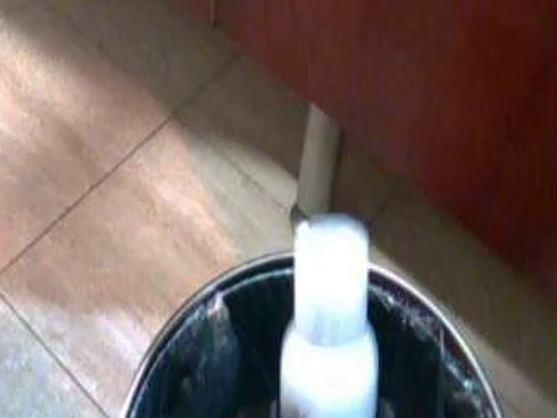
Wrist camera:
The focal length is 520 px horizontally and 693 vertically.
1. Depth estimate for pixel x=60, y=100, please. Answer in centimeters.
74.6 centimeters or so.
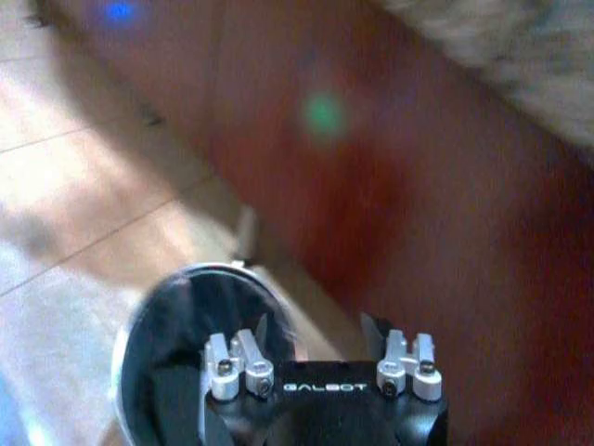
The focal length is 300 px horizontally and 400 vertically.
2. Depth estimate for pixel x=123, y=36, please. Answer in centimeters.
62.7 centimeters or so.
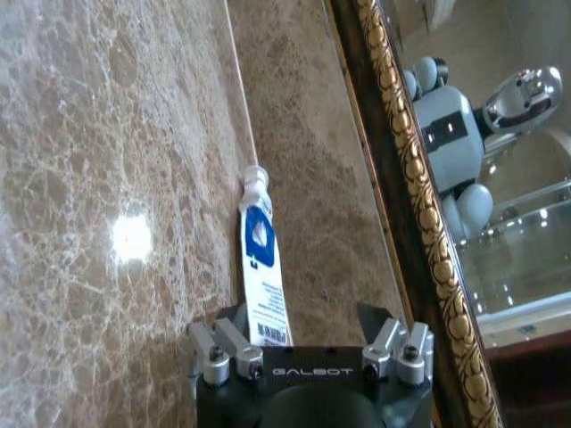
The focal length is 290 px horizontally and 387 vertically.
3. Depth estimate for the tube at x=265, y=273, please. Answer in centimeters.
26.1 centimeters or so.
